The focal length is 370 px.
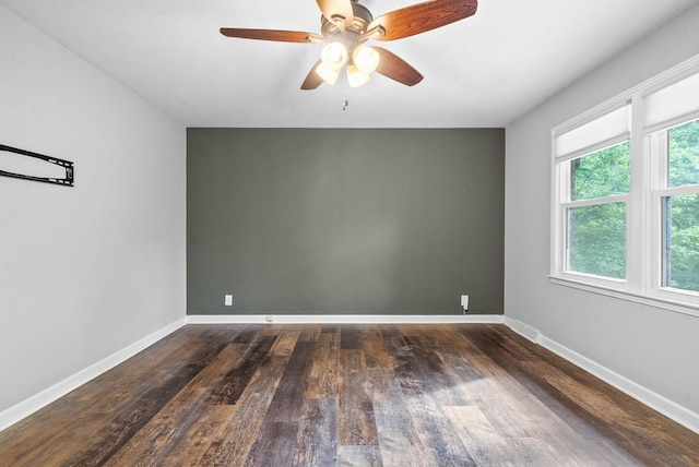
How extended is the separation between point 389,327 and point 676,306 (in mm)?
2746

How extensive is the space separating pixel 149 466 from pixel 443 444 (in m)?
1.50

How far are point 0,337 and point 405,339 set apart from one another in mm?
3234

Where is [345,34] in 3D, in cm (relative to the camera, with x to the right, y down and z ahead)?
(-2, -109, 202)

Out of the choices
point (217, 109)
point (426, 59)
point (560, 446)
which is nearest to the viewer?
point (560, 446)

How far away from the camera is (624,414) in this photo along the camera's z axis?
231 cm

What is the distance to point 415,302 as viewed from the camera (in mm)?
4699

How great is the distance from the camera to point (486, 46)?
8.77 ft

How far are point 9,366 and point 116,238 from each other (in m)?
1.29

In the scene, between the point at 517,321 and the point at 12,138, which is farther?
the point at 517,321

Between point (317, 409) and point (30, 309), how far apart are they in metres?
1.96

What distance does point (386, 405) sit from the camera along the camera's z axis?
2428mm

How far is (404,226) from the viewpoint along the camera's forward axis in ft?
15.5

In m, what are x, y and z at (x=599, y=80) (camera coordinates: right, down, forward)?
(2.03, -1.25, 2.99)

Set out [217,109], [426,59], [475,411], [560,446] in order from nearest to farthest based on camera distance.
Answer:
[560,446] → [475,411] → [426,59] → [217,109]

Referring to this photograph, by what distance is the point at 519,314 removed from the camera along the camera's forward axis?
171 inches

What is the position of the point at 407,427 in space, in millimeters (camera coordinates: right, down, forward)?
(343, 1139, 2158)

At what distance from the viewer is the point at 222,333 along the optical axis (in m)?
4.20

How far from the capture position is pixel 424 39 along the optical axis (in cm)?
259

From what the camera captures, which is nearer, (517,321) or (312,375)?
(312,375)

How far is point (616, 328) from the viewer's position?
279cm

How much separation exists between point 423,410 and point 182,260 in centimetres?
349

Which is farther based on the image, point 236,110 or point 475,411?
point 236,110
